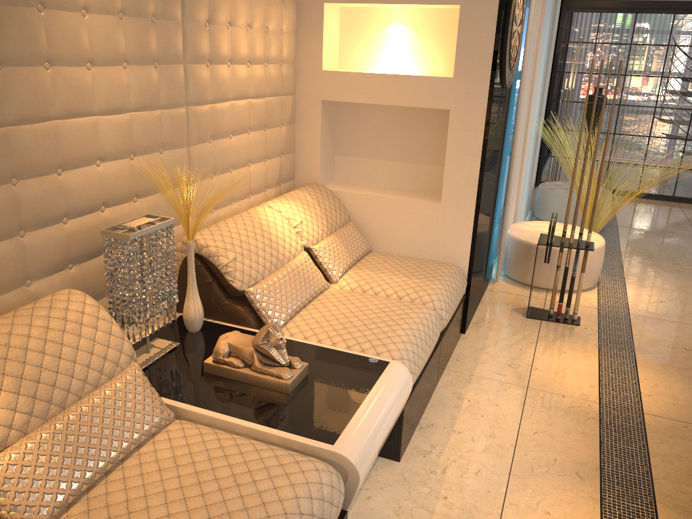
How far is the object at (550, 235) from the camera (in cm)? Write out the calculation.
Edges: (554, 213), (546, 263)
Physical span ≈ 31.6 cm
Apparent span = sqrt((554 - 546)^2 + (263 - 213)^2) = 51 px
Focal length ≈ 600 px
Depth = focal length * physical span / apparent span = 600 * 31.6 / 51 = 371.8 cm
